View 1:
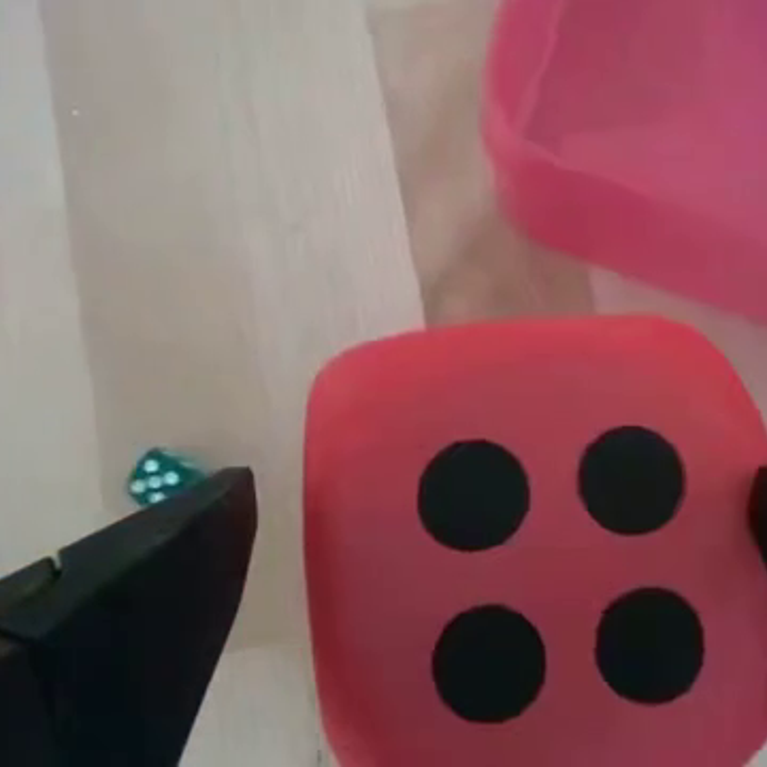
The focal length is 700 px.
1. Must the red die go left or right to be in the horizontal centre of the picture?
Left
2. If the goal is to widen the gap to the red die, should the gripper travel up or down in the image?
Up
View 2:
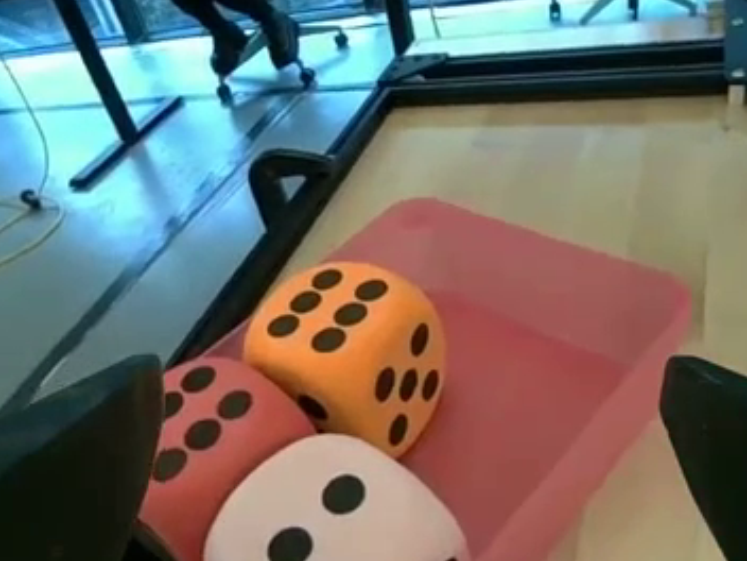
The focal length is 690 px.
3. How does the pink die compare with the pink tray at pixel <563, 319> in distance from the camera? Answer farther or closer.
Closer
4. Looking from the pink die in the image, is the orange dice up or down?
Up
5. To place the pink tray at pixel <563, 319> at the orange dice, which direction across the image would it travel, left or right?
Left
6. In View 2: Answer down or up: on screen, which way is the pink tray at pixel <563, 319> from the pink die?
Up
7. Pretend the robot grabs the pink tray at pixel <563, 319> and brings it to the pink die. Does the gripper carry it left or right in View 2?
Left
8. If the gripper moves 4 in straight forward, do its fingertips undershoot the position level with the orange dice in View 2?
Yep
